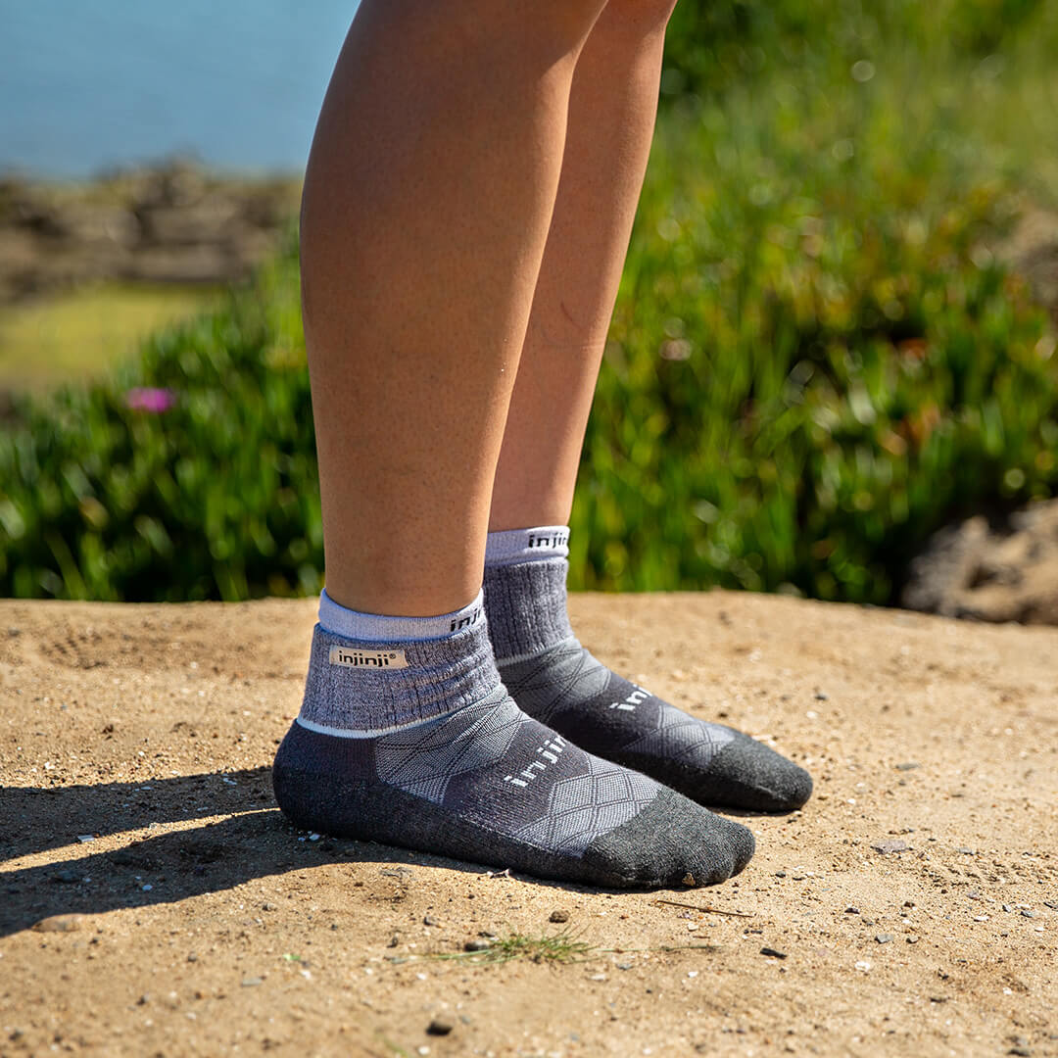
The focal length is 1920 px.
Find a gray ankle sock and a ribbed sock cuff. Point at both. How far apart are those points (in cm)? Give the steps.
Gray ankle sock: pixel (476, 764), depth ~ 98.6 cm
Ribbed sock cuff: pixel (395, 674), depth ~ 96.4 cm
Difference across the image ~ 6.3 cm
Depth difference = 98.6 - 96.4 = 2.2 cm
Total distance = sqrt(difference across the image**2 + depth difference**2) = sqrt(6.3**2 + 2.2**2) = 6.7 cm
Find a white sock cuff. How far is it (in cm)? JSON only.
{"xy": [396, 624], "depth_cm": 94.8}
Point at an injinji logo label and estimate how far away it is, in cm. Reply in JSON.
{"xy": [367, 658], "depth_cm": 95.9}
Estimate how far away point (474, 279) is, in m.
0.897
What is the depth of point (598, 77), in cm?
104.8
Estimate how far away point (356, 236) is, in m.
0.888
